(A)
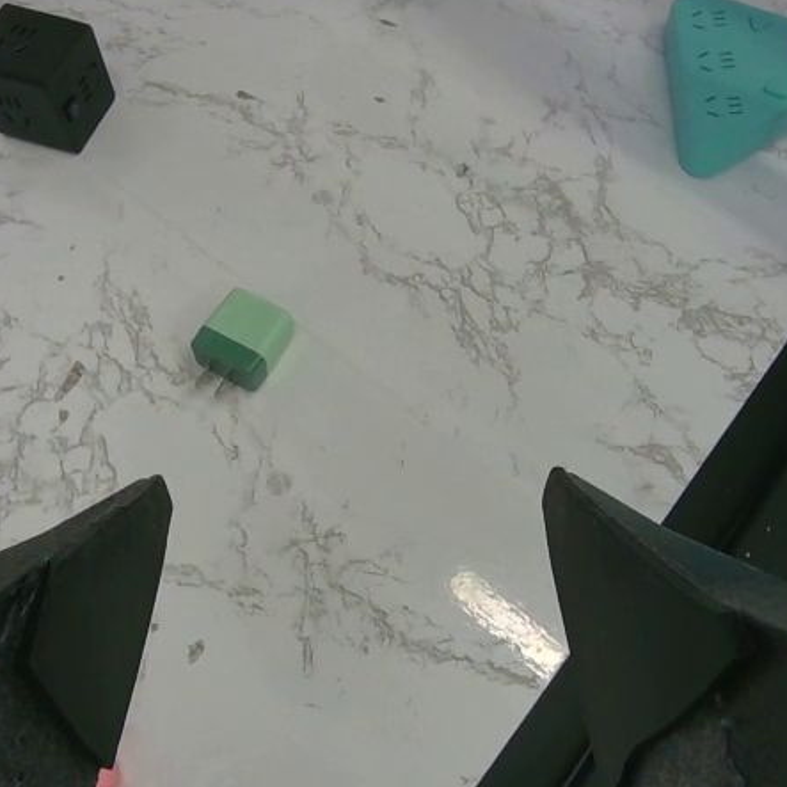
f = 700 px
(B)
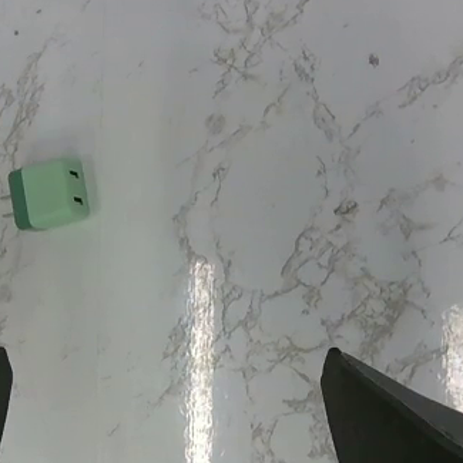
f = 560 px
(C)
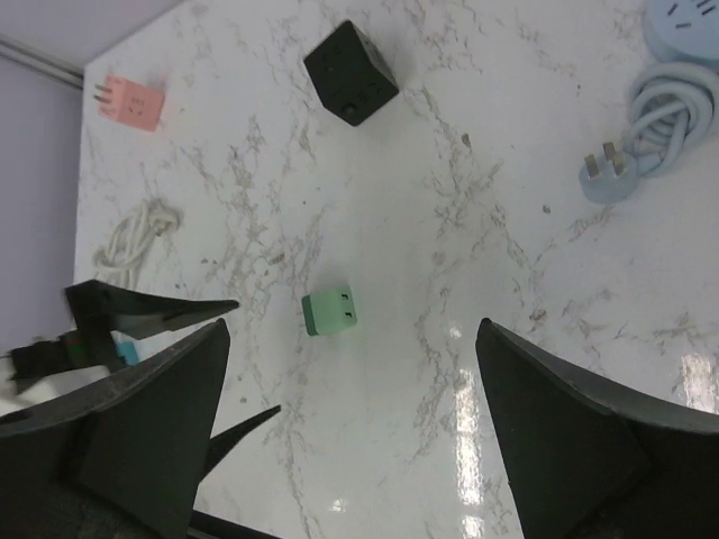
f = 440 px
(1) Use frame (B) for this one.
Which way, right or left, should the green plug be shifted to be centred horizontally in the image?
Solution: right
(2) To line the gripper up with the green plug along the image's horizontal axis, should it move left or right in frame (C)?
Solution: left
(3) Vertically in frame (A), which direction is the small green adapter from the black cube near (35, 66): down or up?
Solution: down
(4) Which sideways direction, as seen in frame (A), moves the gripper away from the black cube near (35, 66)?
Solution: right
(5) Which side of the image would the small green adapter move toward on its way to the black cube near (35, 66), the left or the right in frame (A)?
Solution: left
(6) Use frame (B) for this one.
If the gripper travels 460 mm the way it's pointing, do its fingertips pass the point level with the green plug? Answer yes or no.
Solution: yes
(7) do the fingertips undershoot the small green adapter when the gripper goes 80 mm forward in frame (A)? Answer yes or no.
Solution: yes
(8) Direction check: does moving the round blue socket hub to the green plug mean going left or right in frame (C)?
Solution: left
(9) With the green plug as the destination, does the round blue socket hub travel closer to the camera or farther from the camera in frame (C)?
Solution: farther
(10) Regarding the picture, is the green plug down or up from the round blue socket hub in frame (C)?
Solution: down
